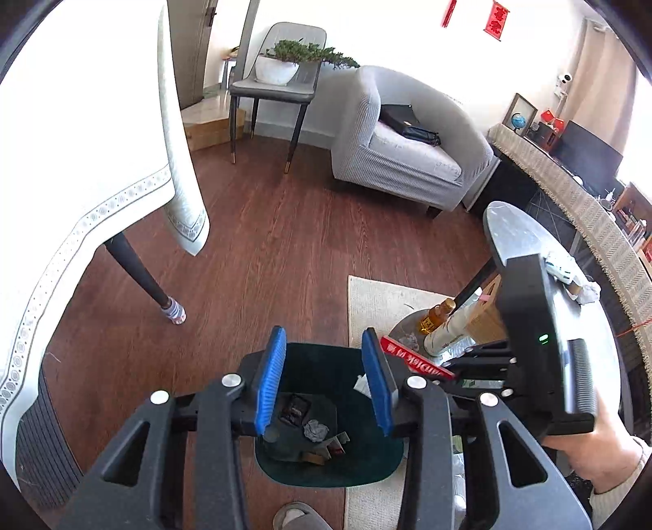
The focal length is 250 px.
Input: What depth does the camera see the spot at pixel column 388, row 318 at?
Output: About 799mm.
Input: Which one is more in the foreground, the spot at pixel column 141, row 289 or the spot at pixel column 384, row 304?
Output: The spot at pixel column 141, row 289.
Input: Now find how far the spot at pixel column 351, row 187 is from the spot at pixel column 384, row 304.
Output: About 725mm.
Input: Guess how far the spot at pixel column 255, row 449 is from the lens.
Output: About 256mm.
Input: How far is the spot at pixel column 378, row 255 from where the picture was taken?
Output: About 991mm.
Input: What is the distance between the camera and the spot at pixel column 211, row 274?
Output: About 741mm.
